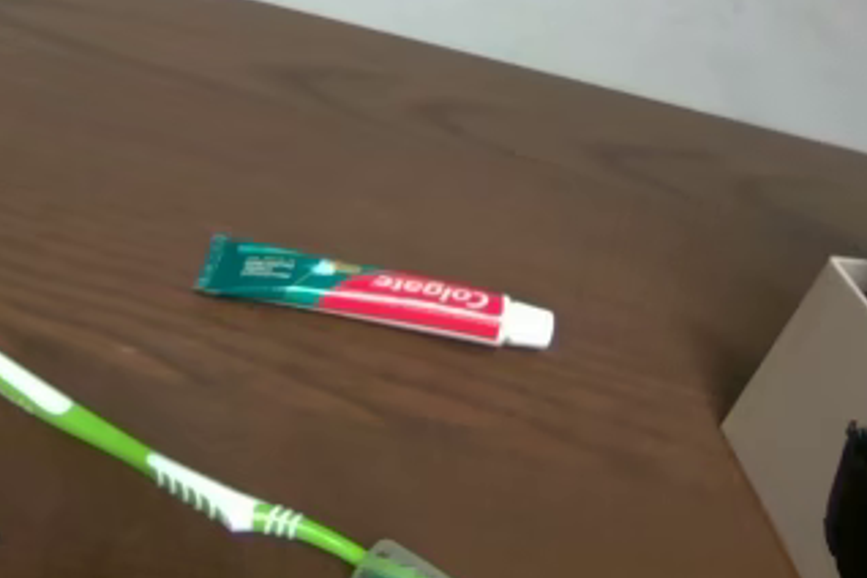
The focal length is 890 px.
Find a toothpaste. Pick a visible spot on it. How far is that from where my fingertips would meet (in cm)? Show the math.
Where the fingertips would meet: at (382, 481), depth ≈ 9.5 cm
Toothpaste: at (265, 274), depth ≈ 36.2 cm
Ahead = object depth - fingertip depth = 36.2 - 9.5 = 26.7 cm
Right of the fingertips ≈ -5.0 cm
Down from the fingertips ≈ 0.9 cm
Total distance = sqrt(ahead^2 + right^2 + down^2) = sqrt(26.7^2 + (-5.0)^2 + 0.9^2) = 27.2 cm
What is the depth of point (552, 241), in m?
0.452
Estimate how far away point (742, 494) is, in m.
0.339
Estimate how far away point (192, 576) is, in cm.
25.9
